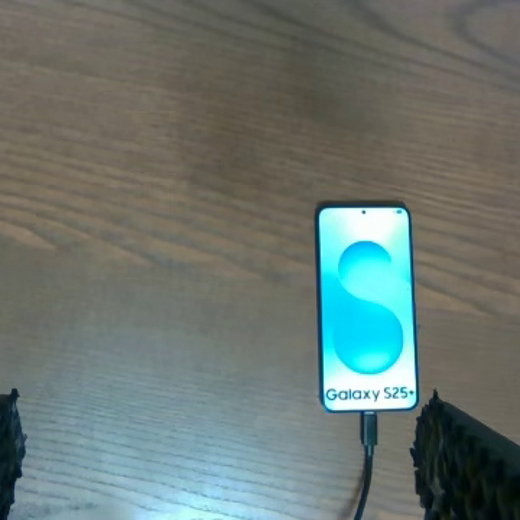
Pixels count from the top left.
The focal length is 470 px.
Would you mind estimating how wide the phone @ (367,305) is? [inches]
3.0 in
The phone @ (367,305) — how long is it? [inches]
6.3 in
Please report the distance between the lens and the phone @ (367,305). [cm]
36.1 cm
